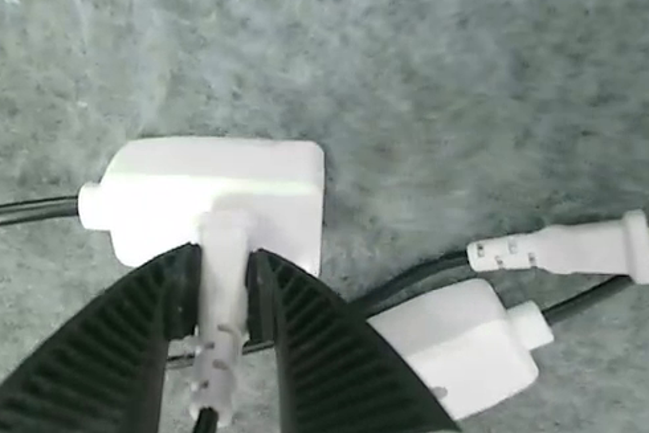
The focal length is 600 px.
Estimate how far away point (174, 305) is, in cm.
11.1
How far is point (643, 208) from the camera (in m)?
0.140
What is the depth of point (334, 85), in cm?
13.0
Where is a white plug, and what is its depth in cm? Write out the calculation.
Position in the image: (466, 346)
Opposite edges: (441, 289), (498, 402)
Size in pixels = √((498 - 441)² + (402 - 289)²) = 127 px
Physical size ≈ 3.1 cm
Depth = focal length × physical size / size in pixels = 600 × 3.1 / 127 = 14.6 cm
